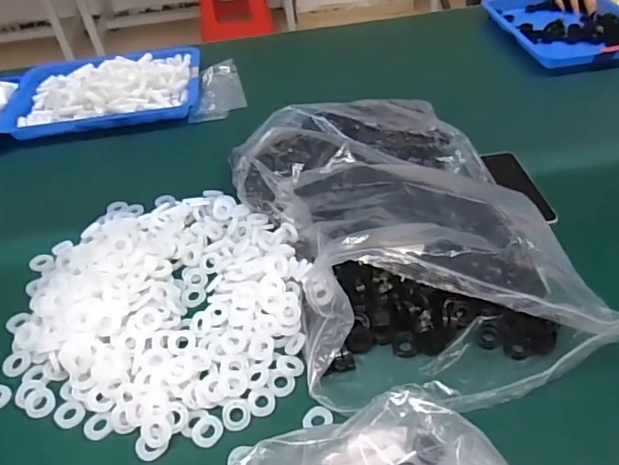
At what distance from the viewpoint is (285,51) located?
129.4 centimetres

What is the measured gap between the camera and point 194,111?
3.042 feet

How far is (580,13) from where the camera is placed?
3.686 ft

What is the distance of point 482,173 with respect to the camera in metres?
0.69

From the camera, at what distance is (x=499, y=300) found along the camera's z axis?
1.379 ft

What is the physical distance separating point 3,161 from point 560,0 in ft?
3.87

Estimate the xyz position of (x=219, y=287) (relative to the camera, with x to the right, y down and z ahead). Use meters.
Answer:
(-0.101, 0.062, 0.598)

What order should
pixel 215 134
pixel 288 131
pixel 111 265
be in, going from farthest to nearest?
1. pixel 215 134
2. pixel 288 131
3. pixel 111 265

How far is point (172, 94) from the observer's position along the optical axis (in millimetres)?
960

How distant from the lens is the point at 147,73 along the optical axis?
985 mm

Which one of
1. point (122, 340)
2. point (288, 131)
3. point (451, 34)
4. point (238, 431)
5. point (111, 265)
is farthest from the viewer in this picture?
point (451, 34)

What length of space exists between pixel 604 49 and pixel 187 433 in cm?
98.6

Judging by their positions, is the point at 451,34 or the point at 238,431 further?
the point at 451,34

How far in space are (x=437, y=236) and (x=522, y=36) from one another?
0.76 metres

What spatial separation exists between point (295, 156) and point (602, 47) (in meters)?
0.73

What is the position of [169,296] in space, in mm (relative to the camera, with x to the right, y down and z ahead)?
(-155, 71, 592)

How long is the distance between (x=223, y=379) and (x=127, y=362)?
0.317 ft

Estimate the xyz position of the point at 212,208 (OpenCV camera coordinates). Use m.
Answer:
(-0.128, -0.032, 0.704)

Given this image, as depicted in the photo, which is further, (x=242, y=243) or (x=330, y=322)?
(x=242, y=243)

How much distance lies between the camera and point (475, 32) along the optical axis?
1.25 meters

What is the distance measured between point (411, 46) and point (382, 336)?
1.00 metres

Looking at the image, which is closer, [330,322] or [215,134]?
[330,322]

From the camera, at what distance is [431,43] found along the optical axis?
4.258ft
